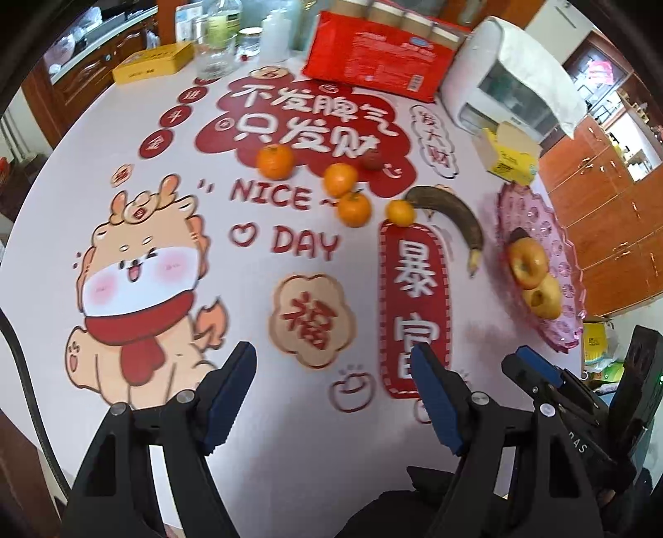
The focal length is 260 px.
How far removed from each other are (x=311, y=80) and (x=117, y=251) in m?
0.436

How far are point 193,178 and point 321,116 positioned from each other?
21.7 cm

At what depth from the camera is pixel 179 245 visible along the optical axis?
0.764 ft

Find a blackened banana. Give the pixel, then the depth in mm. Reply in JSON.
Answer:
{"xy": [451, 213], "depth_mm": 313}

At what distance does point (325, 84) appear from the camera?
37.9 centimetres

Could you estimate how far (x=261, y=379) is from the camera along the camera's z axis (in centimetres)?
21.4

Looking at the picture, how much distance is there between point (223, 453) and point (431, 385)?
0.207 meters

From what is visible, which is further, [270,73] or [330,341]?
[270,73]

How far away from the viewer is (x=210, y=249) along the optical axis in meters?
0.240

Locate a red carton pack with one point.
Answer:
[381, 57]

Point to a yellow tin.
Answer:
(153, 62)

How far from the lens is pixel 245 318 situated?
0.748 ft

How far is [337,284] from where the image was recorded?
26.0 cm

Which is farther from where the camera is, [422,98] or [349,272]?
[422,98]

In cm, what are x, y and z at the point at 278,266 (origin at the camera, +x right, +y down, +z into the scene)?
(-5.2, -1.4, 25.1)

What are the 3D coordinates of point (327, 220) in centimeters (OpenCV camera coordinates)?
(-0.3, -6.8, 28.0)

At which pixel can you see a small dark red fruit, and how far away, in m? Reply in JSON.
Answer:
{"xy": [371, 158], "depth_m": 0.302}

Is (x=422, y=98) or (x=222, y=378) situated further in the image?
(x=422, y=98)

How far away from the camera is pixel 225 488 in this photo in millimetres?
169

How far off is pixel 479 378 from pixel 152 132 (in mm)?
576

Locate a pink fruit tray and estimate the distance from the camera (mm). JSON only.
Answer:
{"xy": [538, 211], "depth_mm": 332}

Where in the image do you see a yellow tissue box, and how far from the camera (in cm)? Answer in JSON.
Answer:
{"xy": [507, 152], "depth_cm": 36.5}

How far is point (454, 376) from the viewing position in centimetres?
8.5
